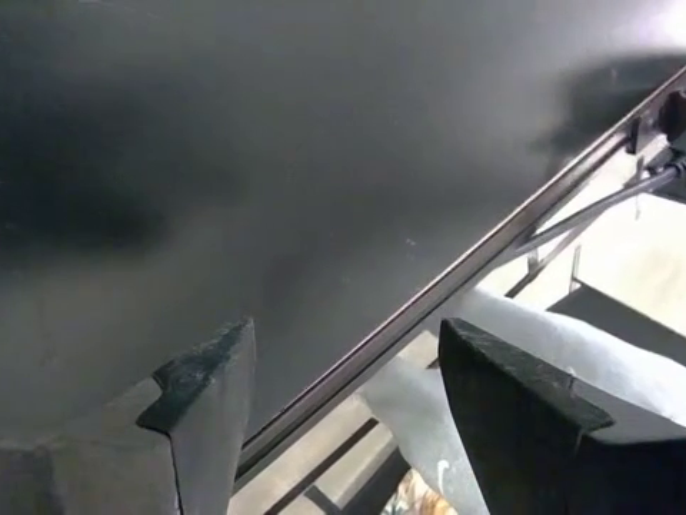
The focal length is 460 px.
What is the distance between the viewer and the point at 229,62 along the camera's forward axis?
0.112m

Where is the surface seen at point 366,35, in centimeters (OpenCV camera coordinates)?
(0.6, -6.3, 13.2)

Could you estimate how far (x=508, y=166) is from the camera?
0.200 meters

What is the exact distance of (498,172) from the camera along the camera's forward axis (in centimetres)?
19.8

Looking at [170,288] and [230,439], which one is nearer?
[230,439]

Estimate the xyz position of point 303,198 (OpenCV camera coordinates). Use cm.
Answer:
(-1.2, -1.8, 14.3)

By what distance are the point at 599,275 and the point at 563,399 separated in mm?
2909

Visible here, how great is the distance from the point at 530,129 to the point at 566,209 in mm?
66

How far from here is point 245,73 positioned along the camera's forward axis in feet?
0.378

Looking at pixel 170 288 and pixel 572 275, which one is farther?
pixel 572 275

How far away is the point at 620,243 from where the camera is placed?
8.646ft

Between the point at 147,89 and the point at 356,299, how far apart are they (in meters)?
0.105

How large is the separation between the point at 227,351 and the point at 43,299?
5.8 cm

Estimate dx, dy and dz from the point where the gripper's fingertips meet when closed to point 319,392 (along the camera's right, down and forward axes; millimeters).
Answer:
(-12, 35, 79)

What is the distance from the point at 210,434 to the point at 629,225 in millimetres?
2998

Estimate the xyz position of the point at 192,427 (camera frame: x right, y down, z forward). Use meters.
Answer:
(-0.021, 0.024, 0.063)

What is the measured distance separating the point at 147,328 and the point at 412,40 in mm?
116

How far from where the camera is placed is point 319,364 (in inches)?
7.14

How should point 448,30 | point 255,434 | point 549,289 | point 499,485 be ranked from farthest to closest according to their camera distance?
point 549,289 > point 255,434 > point 448,30 > point 499,485

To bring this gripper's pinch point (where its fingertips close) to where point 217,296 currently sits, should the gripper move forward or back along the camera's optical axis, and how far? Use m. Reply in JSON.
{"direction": "forward", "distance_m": 0.029}

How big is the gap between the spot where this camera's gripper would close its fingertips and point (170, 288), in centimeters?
5.5

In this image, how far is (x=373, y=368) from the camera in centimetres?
20.4

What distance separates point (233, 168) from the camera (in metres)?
0.124

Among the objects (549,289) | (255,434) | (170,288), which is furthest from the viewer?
(549,289)

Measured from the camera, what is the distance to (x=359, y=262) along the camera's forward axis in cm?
17.0

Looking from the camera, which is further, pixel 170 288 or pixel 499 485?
pixel 170 288

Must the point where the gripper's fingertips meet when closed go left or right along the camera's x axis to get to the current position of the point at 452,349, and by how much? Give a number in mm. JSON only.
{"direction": "right", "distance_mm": 20}
